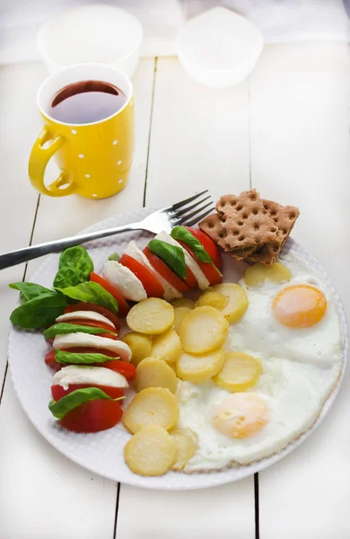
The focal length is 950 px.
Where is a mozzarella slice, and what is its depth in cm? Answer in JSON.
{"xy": [92, 343], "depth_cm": 70.2}
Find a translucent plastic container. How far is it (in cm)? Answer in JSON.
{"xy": [219, 48], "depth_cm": 101.1}
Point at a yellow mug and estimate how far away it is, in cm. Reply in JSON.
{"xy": [83, 143], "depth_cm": 80.8}
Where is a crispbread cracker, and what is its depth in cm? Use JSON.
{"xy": [250, 226], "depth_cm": 76.9}
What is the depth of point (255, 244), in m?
0.76
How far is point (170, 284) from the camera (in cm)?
76.0
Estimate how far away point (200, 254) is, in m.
0.76
